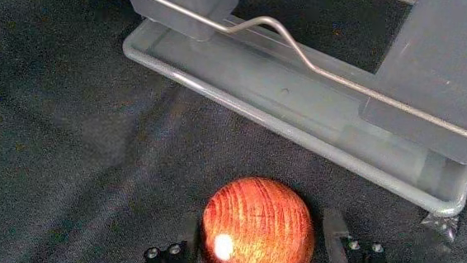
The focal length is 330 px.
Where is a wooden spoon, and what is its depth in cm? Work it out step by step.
Location: (261, 234)
Endpoints: (202, 238), (312, 228)
Apparent size = sqrt((312 - 202)^2 + (238 - 228)^2) = 110 px
Actual size ≈ 6.0 cm
Depth = focal length * actual size / apparent size = 330 * 6.0 / 110 = 18.0 cm
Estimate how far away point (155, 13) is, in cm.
19.8
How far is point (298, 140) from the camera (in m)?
0.200
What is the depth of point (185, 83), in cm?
21.9
